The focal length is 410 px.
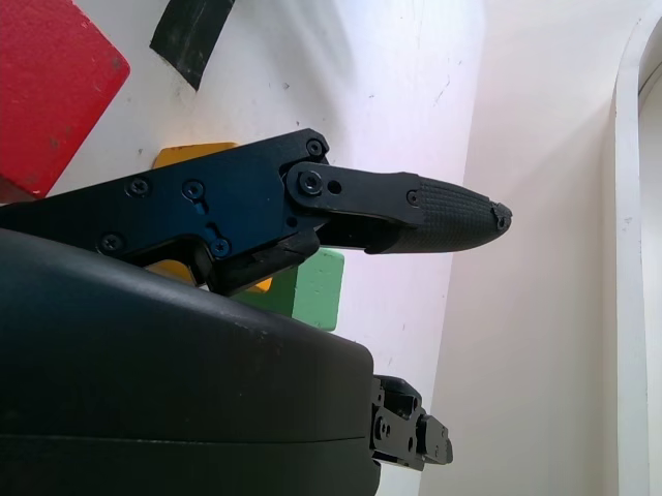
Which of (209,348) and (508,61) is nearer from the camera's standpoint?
(209,348)

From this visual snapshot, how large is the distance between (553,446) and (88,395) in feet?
2.227

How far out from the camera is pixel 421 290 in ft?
1.866

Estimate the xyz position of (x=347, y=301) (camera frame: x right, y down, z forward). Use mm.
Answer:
(6, 47, 364)

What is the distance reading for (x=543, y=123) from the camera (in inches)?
30.19

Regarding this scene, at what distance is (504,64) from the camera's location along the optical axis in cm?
84.5

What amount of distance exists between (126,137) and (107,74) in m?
0.064

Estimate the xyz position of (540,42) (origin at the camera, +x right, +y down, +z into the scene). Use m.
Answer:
(0.417, -0.429, 0.837)

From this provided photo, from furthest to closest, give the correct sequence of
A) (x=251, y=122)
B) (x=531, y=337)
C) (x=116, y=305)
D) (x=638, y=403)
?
(x=531, y=337)
(x=638, y=403)
(x=251, y=122)
(x=116, y=305)

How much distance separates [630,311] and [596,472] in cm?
23.7

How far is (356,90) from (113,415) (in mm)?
356

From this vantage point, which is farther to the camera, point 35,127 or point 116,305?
point 35,127

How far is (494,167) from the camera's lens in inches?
30.18

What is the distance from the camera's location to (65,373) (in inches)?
1.84

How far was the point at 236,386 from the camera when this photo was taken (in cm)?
6.4

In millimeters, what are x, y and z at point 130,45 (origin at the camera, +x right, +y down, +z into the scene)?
(-87, -84, 167)

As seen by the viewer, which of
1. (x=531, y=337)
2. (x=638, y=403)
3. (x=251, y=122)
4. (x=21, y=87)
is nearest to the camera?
(x=21, y=87)

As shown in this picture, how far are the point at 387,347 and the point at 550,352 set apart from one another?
12.30 inches

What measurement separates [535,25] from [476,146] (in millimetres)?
316

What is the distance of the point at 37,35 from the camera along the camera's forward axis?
0.094 meters

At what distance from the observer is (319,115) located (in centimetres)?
30.8

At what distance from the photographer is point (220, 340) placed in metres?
0.062

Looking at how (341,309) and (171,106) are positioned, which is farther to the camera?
(341,309)
